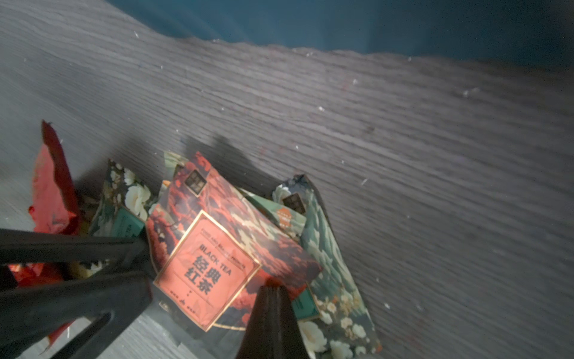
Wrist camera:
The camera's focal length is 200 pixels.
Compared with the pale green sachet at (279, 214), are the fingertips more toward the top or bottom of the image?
The fingertips are closer to the bottom edge than the pale green sachet at (279, 214).

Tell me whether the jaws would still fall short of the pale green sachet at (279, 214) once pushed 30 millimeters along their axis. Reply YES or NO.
NO

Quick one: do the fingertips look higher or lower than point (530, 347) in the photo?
In the photo, the fingertips appear higher than point (530, 347).

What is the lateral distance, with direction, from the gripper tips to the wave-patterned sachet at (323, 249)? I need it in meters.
From here, 0.02 meters to the right.

